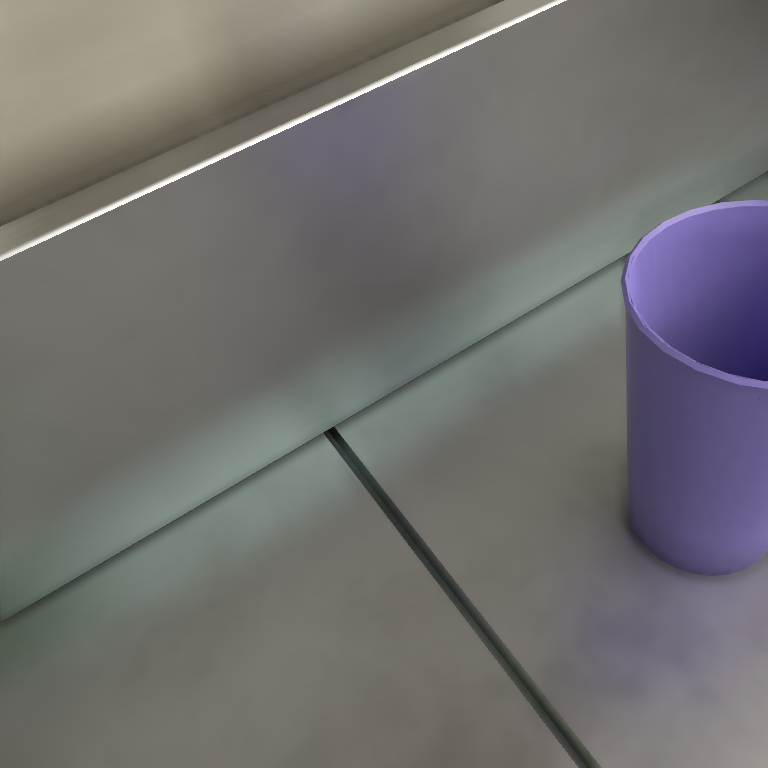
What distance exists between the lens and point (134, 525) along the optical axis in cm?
42.2

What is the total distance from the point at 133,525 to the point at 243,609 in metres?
0.084

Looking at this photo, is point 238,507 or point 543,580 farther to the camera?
point 238,507

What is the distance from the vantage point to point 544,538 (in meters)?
0.393

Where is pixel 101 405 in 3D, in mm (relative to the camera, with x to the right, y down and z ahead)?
(-139, 11, 360)

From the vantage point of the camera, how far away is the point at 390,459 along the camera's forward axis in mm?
443

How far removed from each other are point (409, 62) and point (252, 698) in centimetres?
31.6

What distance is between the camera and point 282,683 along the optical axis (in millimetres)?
364

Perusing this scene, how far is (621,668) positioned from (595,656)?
12mm

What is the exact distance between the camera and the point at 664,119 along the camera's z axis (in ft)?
1.512

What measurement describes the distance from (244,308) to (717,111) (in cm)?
34.3

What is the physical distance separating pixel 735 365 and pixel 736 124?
23.7 centimetres

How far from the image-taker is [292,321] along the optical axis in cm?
39.4

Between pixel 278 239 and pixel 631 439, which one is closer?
pixel 631 439

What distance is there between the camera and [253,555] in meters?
0.415

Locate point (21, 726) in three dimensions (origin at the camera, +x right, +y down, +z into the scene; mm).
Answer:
(-183, 173, 371)

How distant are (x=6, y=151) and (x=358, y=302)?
187 mm

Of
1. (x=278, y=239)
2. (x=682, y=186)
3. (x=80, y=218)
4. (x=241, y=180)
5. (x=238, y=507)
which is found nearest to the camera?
(x=80, y=218)

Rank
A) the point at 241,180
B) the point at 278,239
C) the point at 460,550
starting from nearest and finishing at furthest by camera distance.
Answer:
1. the point at 241,180
2. the point at 278,239
3. the point at 460,550

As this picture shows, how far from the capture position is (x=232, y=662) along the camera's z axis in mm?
375

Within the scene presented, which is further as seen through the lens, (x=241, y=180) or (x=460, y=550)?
(x=460, y=550)

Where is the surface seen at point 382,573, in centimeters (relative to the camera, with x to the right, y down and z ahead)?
(-0.1, 10.2, 39.4)

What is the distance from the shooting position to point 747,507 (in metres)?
0.305
